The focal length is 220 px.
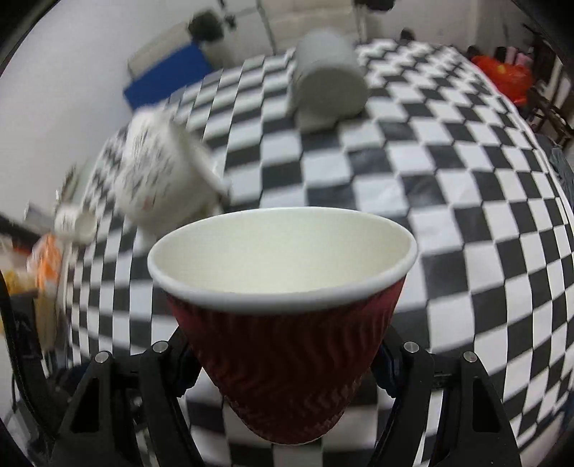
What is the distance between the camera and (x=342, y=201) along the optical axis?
0.586 feet

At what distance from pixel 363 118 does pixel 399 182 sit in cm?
9.0

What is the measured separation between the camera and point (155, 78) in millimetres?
709

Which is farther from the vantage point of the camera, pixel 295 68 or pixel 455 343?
pixel 295 68

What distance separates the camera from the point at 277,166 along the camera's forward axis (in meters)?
0.206

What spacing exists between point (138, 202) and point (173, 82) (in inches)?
41.72

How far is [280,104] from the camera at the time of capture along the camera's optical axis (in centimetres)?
24.1

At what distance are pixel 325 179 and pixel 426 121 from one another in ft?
0.484

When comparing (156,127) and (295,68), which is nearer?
(156,127)

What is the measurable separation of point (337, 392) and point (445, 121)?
283 millimetres

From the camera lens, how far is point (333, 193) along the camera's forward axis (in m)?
0.183

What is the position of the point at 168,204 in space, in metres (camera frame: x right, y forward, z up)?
(-0.096, 0.161, 0.031)

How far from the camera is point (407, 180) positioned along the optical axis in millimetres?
170

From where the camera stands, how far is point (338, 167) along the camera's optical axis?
190 mm

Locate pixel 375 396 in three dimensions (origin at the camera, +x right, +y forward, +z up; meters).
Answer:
(0.065, 0.124, -0.112)

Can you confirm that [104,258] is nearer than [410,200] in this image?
No

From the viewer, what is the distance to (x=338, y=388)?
2.52 inches

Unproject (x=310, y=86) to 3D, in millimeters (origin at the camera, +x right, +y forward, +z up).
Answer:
(23, 174, 151)

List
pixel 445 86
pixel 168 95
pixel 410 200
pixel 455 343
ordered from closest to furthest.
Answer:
1. pixel 455 343
2. pixel 410 200
3. pixel 445 86
4. pixel 168 95

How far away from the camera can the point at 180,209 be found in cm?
17.3

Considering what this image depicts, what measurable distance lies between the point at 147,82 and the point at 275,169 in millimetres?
1105

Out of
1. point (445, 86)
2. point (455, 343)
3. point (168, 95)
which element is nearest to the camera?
point (455, 343)

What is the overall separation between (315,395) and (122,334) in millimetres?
248
